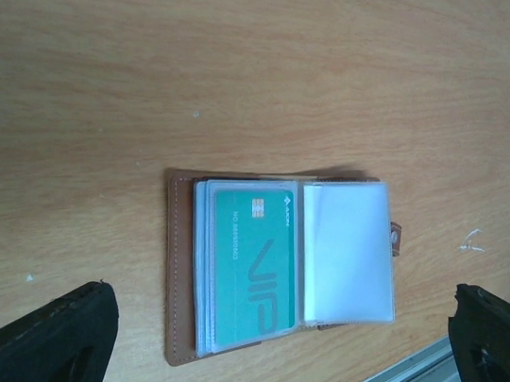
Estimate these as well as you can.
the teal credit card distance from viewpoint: 21.7 cm
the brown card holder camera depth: 20.2 cm
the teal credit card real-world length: 8.6 cm
